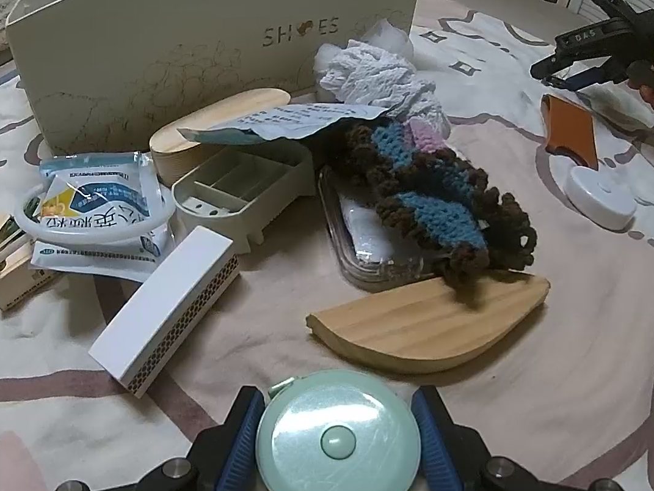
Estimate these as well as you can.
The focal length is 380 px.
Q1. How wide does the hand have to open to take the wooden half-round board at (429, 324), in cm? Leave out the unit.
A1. 3.3

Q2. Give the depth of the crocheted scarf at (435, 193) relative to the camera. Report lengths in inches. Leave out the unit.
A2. 5.2

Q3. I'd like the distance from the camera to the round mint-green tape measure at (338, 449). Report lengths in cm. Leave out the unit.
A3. 9.9

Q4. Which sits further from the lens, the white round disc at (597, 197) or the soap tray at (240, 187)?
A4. white round disc

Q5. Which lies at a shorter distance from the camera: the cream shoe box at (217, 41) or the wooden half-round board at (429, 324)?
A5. wooden half-round board

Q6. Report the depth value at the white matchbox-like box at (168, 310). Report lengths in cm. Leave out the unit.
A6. 11.5

